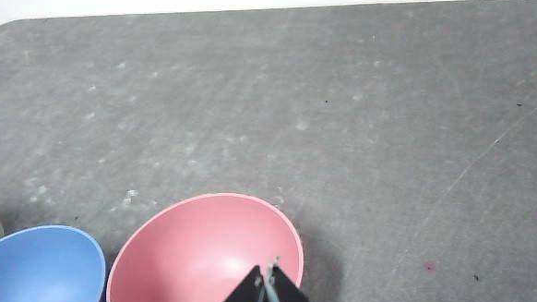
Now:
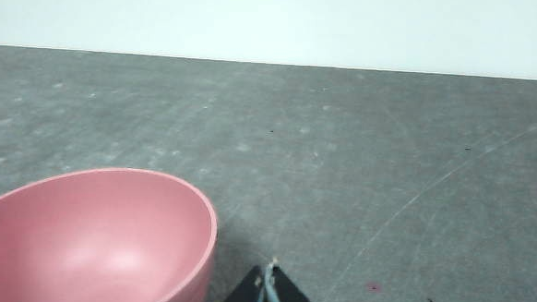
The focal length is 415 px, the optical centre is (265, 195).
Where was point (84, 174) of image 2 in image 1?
[189, 200]
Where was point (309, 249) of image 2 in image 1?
[372, 234]
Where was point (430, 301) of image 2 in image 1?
[476, 278]
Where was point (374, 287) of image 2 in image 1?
[429, 267]
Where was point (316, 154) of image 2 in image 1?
[370, 126]
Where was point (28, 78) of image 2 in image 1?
[92, 60]
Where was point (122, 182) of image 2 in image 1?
[218, 203]
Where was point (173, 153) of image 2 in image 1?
[241, 139]
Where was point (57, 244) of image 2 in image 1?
[178, 254]
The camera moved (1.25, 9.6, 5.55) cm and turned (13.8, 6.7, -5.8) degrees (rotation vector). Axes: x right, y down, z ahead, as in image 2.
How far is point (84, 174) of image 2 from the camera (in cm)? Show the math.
Same point in image 1: (189, 200)
Lens distortion: small
Without the rotation = (189, 200) rotated by (-13.8, -6.7, 5.8) degrees = (129, 293)
Shift in y = 293 - 174 = 119 px
Pixels from centre = 293 - 195 = 98 px
Depth = (focal length * move down - pixels from centre * move ahead) / shift = (415 * 9.6 - 98 * 5.55) / 119 = (3984 - 543.9) / 119 = 3440.1 / 119 = 28.9 cm
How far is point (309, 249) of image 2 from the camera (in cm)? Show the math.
Same point in image 1: (372, 234)
Lens distortion: small
Without the rotation = (372, 234) rotated by (-13.8, -6.7, 5.8) degrees = (316, 346)
Shift in y = 346 - 249 = 97 px
Pixels from centre = 346 - 195 = 151 px
Depth = (focal length * move down - pixels from centre * move ahead) / shift = (415 * 9.6 - 151 * 5.55) / 97 = (3984 - 838.05) / 97 = 3145.95 / 97 = 32.4 cm
